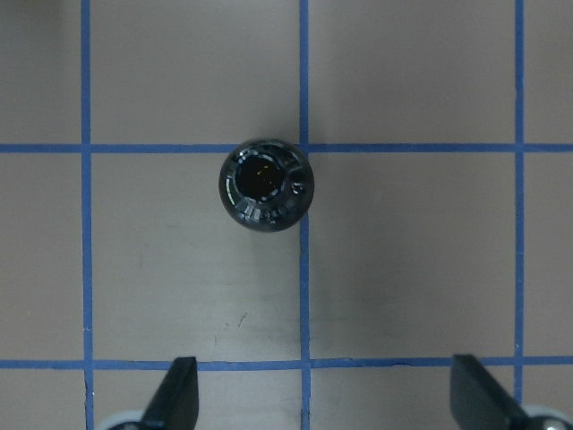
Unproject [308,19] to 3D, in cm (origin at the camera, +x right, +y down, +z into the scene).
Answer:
(2.0, -21.5, 45.5)

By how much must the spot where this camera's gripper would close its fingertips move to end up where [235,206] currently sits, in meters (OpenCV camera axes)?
(-0.052, -0.064, 0.144)

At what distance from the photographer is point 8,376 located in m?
0.461

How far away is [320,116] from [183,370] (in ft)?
1.207

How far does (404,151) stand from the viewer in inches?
18.16

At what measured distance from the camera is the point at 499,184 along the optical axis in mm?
464

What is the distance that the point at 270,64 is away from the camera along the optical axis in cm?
45.6

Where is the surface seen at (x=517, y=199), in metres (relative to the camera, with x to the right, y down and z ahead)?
(0.256, -0.017, 0.465)

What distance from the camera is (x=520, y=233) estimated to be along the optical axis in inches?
18.34

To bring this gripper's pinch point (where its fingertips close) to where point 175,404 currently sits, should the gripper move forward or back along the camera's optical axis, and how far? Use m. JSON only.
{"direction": "back", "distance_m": 0.043}

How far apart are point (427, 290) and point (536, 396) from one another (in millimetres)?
177

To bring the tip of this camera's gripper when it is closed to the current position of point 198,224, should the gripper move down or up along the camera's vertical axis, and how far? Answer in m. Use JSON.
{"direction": "up", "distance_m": 0.047}

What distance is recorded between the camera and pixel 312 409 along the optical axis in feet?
1.531

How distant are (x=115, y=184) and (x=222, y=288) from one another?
16.5cm

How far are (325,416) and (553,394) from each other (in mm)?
263

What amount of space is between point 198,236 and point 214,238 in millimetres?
18

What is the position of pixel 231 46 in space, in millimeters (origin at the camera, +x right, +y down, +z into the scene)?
(-65, -185, 455)

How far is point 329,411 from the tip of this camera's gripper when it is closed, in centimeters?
34.9

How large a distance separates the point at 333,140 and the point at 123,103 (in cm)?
23.5

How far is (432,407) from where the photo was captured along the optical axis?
46.9 centimetres

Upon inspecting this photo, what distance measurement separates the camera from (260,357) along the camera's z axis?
18.27 inches

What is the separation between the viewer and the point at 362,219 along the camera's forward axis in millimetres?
462
